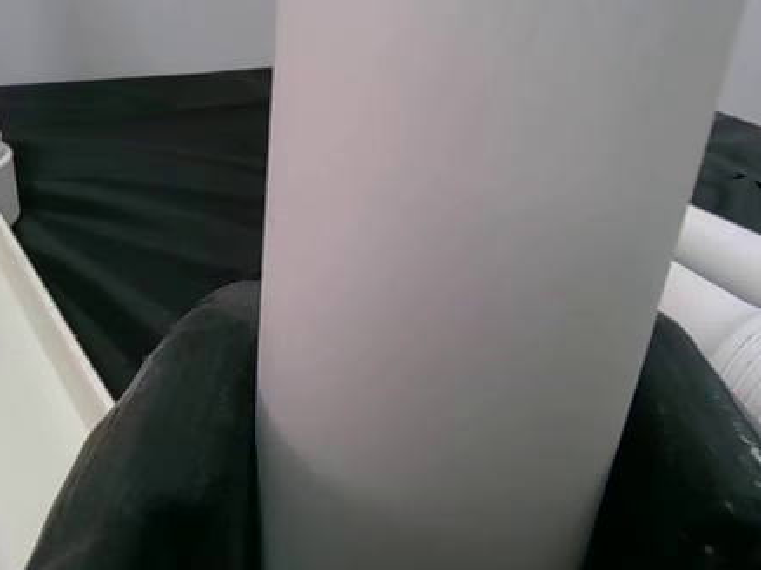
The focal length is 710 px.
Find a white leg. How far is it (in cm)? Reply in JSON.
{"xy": [511, 6], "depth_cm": 4.9}
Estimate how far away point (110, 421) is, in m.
0.062
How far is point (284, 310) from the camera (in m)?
0.060
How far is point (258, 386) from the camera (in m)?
0.066
